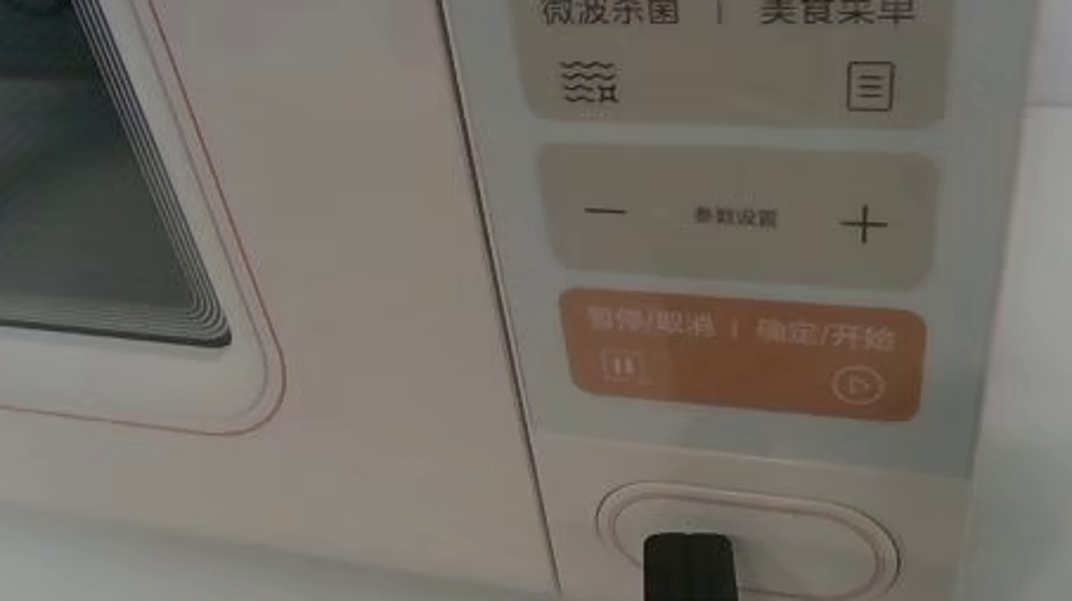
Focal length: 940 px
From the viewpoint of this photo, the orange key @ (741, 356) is 15.3 centimetres away.
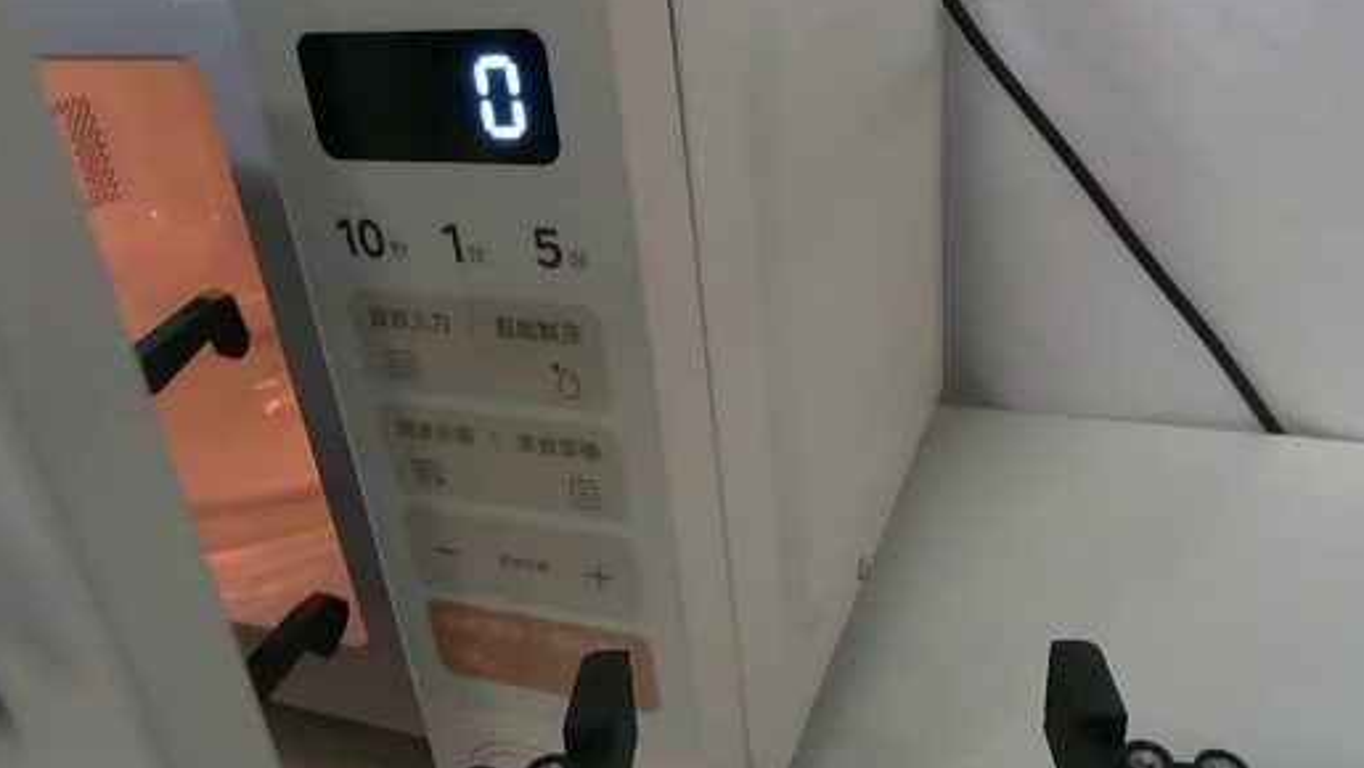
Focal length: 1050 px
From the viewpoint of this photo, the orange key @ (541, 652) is 24.3 centimetres away.
